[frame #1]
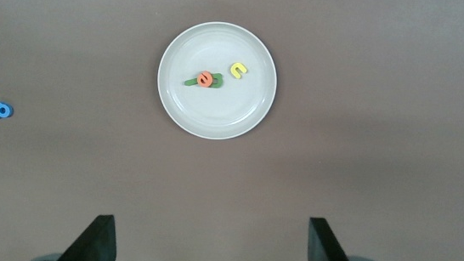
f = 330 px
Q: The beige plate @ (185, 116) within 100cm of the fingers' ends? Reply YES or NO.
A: YES
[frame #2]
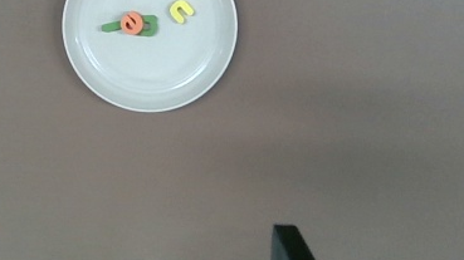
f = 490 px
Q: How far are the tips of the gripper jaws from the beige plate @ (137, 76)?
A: My estimate: 42.2cm.
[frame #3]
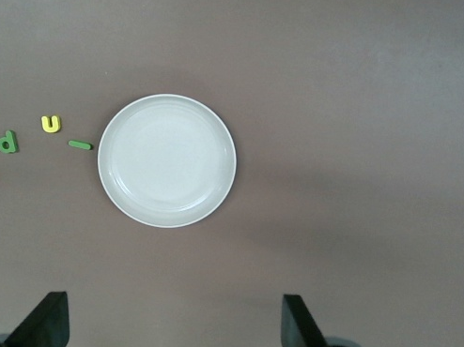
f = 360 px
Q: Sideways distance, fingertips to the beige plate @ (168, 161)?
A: 3.6cm left, roughly.
